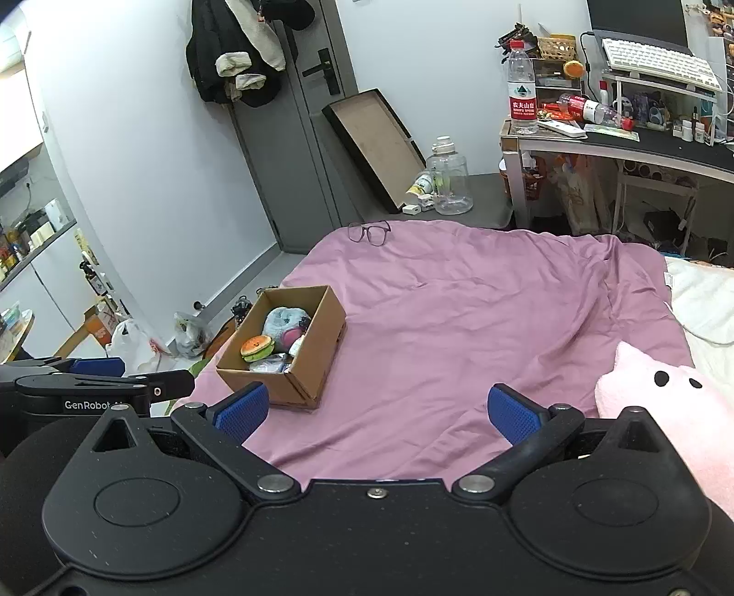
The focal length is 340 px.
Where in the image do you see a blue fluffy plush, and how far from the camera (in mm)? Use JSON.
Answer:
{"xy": [287, 317], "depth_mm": 617}

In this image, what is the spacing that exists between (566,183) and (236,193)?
158.4 cm

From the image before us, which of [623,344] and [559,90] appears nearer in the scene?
[623,344]

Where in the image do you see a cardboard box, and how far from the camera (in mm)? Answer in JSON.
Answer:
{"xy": [317, 367], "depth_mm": 530}

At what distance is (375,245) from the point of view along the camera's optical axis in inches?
33.52

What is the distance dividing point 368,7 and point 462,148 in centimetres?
67.8

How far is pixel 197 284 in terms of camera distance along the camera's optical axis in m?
1.57

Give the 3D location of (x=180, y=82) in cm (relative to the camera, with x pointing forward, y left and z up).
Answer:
(120.4, 95.5, 107.0)

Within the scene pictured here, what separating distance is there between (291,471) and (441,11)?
1.34 meters

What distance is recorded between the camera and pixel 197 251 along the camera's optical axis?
154.8 centimetres

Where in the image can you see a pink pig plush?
(665, 399)

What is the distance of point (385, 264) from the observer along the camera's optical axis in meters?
0.78

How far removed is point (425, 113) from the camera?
1.15 meters

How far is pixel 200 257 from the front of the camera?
1564 millimetres

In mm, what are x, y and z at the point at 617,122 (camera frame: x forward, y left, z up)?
(633, -625, 467)

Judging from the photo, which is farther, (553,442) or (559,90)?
(559,90)

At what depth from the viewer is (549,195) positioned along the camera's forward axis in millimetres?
1091

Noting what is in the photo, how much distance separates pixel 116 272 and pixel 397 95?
140.4 cm

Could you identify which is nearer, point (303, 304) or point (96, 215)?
point (303, 304)

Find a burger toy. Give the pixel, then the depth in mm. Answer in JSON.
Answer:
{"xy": [257, 347], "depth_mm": 559}

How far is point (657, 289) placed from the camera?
502 mm
